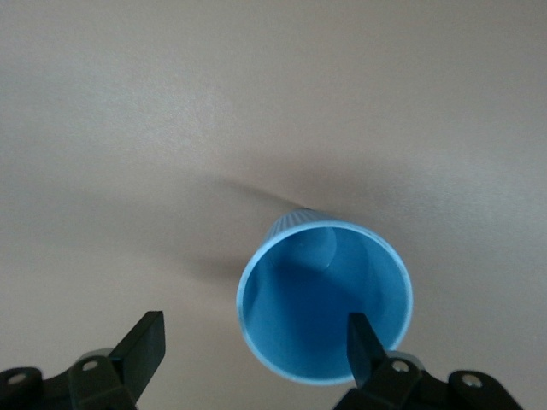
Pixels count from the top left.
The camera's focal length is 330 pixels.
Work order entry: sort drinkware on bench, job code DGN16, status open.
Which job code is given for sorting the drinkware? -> Job code DGN16.
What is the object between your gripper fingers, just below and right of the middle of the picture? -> It is a cup with a round open rim.
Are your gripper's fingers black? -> Yes, both of the gripper fingers I can see are black.
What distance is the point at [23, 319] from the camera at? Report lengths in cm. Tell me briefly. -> Around 26.0 cm.
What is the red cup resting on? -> The cup is actually blue, and it's on a plain, pale greyish surface.
